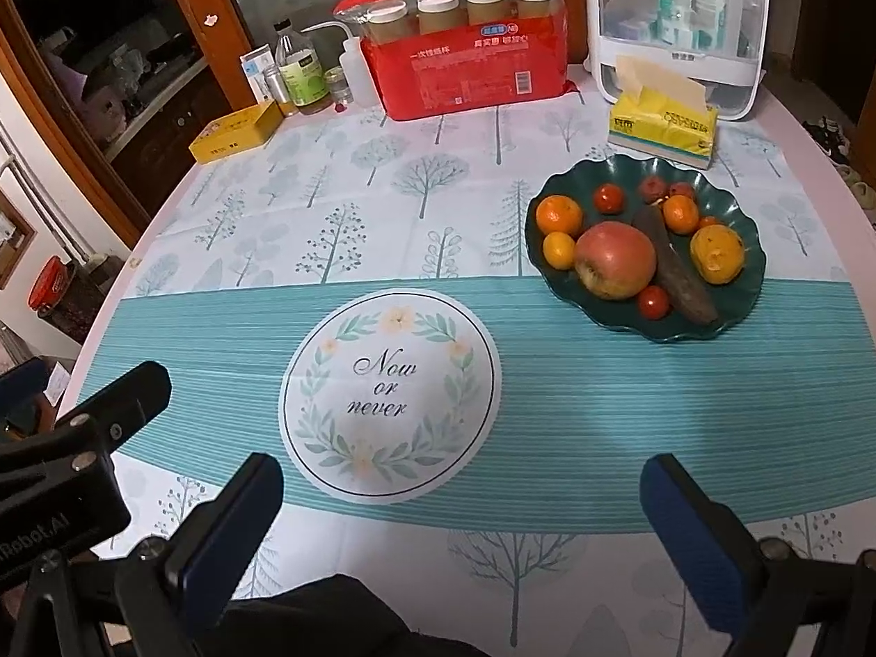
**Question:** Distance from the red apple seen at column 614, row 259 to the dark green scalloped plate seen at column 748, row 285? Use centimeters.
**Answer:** 14.2 centimeters

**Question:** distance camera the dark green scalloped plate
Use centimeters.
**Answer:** 32.1 centimeters

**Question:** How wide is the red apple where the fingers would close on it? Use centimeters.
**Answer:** 6.7 centimeters

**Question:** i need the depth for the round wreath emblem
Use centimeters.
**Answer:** 35.4 centimeters

